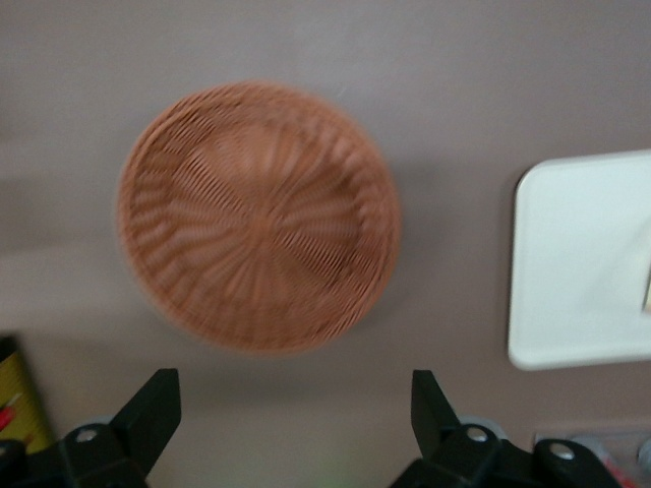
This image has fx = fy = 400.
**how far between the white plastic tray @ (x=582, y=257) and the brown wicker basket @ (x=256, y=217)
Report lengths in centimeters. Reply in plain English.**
Roughly 39.2cm.

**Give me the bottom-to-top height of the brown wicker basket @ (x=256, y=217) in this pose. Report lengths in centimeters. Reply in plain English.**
Its top is 5.7cm up.

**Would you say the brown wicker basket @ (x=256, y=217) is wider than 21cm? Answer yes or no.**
yes

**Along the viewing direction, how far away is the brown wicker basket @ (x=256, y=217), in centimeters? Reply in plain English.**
Estimated at 45.0cm.

